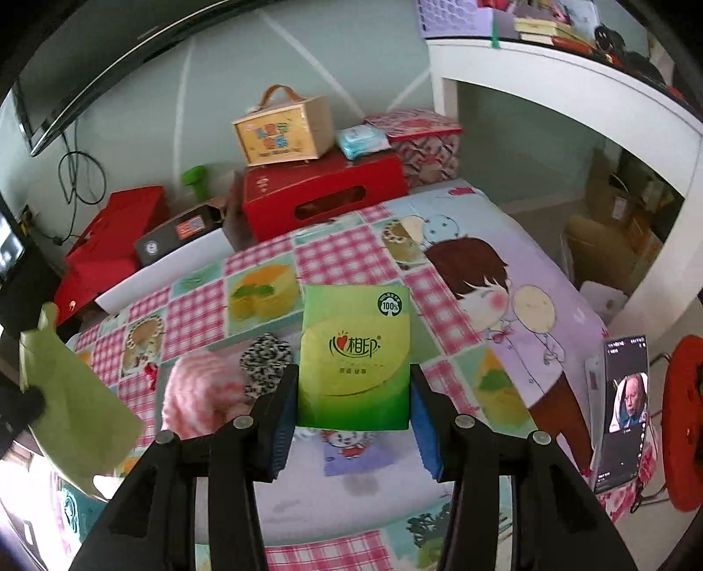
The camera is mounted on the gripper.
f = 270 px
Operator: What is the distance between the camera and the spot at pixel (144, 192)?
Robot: About 52.6 centimetres
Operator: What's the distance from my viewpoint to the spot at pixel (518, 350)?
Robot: About 24.1 centimetres
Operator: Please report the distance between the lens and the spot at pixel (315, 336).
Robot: About 10.7 centimetres
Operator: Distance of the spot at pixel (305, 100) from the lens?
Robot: About 43.2 centimetres
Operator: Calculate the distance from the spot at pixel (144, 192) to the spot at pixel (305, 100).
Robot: About 48.6 centimetres
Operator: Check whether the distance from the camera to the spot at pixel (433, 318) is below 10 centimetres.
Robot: No
